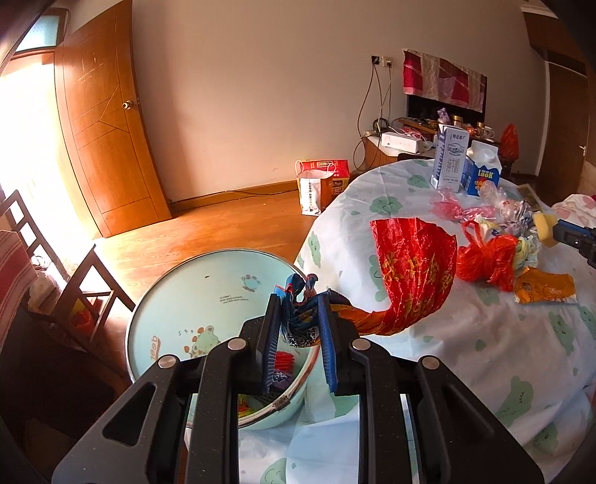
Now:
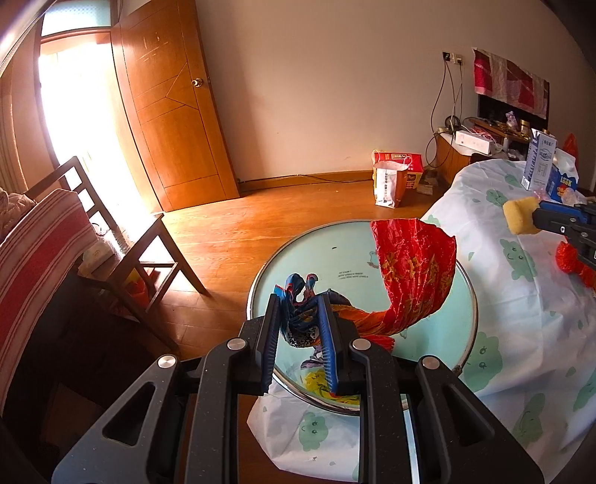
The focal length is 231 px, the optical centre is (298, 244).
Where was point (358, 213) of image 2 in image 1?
[285, 225]
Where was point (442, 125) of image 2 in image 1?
[370, 128]
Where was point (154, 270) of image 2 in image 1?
[97, 299]
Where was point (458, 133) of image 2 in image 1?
[384, 135]
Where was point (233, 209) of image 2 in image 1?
[166, 230]
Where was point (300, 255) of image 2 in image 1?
[177, 285]
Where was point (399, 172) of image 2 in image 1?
[322, 180]
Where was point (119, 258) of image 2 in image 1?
[60, 291]
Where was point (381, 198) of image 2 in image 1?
[307, 207]
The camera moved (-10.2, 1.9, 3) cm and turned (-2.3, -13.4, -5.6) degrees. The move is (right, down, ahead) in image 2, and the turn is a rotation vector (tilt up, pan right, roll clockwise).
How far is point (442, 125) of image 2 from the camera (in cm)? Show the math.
In image 1: (370, 128)
Lens distortion: too large to triangulate
Depth ~ 129.2 cm
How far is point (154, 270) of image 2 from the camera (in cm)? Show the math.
In image 1: (97, 299)
Lens distortion: too large to triangulate
Depth ~ 117.3 cm
